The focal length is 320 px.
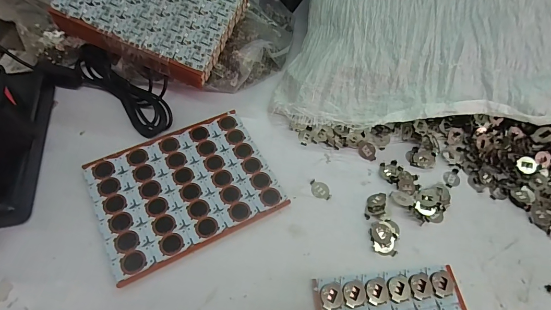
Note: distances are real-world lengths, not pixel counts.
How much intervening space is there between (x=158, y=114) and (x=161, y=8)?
0.10 m

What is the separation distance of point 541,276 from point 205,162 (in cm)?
30.3

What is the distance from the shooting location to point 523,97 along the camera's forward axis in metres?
0.31

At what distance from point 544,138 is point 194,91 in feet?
1.19

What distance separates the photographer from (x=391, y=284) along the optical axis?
25.0 centimetres

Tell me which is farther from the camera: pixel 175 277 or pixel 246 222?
pixel 246 222

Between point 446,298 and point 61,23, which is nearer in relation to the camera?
point 446,298

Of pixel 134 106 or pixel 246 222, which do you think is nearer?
pixel 246 222

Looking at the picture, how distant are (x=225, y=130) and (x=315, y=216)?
121 mm

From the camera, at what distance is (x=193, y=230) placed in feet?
0.86

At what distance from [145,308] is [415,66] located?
319 millimetres

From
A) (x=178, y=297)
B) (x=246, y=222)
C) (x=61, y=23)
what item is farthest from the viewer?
(x=61, y=23)

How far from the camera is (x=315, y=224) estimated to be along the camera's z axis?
0.911 feet

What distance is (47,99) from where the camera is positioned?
0.32 meters

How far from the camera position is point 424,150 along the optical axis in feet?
1.06

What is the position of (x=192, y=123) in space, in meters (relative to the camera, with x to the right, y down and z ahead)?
(-0.082, -0.030, 0.316)

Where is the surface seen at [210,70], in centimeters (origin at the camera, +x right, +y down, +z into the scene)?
(-6.4, -8.3, 31.6)

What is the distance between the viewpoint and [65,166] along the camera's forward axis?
0.28 metres

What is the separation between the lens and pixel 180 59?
28.8 cm

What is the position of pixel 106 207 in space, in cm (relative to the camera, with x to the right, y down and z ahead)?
(-14.0, 4.4, 26.7)

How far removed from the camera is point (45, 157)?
0.958 feet

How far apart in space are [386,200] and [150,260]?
0.20 metres

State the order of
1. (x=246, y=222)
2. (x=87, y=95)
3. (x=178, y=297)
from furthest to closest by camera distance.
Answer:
(x=87, y=95) → (x=246, y=222) → (x=178, y=297)
